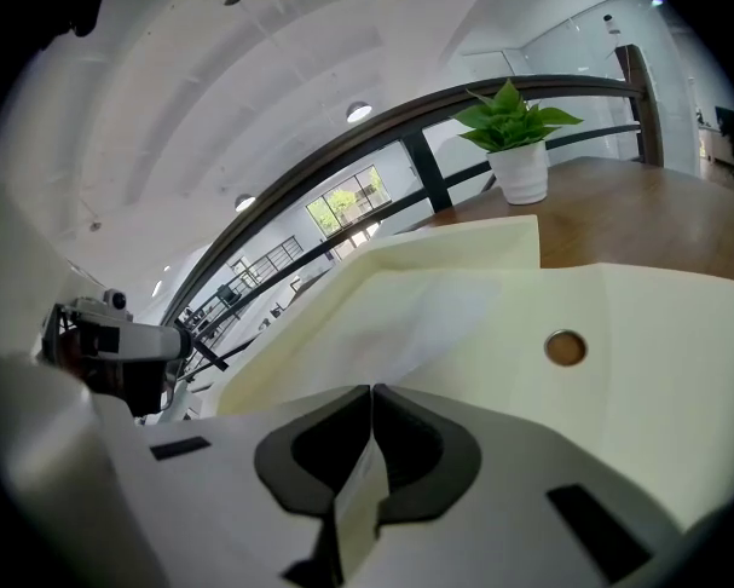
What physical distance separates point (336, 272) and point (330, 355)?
103mm

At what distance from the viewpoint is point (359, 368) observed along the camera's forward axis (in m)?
0.15

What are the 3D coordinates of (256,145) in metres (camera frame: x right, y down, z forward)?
(-2.448, -3.289, 3.064)

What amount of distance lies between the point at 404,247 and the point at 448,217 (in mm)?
236

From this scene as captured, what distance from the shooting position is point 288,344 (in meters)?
0.18

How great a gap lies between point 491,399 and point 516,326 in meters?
0.06

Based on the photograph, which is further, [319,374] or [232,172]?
[232,172]

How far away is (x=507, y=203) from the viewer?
271mm

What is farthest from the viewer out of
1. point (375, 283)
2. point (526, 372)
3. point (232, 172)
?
point (232, 172)

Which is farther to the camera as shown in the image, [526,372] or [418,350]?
[418,350]

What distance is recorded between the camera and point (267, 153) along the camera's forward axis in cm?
341.8

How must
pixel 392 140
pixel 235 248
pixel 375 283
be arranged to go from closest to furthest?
pixel 375 283 → pixel 392 140 → pixel 235 248

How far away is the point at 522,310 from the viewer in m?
0.11

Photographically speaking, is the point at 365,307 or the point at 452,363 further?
the point at 365,307

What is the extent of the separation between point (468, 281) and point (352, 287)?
5.44 inches

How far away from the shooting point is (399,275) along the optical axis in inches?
9.07

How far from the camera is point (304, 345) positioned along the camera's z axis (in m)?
0.19

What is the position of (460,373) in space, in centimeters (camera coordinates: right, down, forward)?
(6.8, 5.8, 11.9)

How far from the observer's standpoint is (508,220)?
12.8 cm

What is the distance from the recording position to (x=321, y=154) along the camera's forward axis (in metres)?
0.39

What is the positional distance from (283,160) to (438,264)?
5.35 m

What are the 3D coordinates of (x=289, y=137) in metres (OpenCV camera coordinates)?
(-1.817, -3.658, 3.340)

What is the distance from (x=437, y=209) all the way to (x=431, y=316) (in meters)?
0.43
